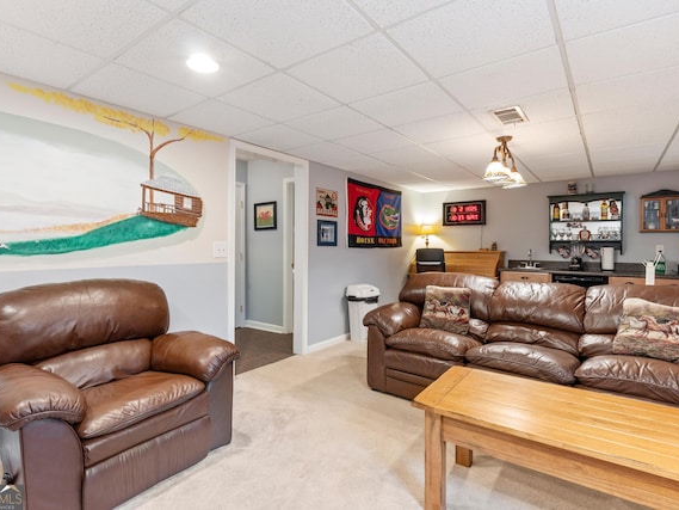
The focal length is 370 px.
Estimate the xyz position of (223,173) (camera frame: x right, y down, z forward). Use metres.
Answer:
(-1.10, -0.77, 3.51)

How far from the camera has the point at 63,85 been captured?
2392mm

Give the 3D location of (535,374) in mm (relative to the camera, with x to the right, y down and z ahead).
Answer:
(1340, 819, 2605)

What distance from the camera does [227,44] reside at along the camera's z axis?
1910 millimetres

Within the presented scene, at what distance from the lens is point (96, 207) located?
2649 mm

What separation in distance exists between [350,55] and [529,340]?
2.55 meters

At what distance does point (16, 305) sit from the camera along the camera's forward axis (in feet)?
6.47

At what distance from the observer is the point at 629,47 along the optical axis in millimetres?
1952

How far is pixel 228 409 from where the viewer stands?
2323mm

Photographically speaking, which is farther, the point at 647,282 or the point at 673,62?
the point at 647,282

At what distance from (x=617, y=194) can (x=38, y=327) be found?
662cm

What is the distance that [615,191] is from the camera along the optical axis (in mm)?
5441

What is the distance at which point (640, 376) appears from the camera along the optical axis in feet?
7.65

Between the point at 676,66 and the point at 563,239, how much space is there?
13.1 feet

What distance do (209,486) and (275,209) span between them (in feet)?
12.7

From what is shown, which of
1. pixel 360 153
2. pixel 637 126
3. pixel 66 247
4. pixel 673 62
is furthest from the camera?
pixel 360 153

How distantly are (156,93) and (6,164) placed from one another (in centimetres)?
101

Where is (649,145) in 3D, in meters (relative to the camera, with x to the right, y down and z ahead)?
(3.09, -1.09, 3.82)

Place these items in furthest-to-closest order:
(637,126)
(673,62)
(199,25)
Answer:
(637,126)
(673,62)
(199,25)

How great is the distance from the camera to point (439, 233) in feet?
22.6

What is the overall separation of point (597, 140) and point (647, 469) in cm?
327

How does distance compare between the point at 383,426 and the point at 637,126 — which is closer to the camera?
the point at 383,426

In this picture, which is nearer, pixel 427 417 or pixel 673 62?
pixel 427 417
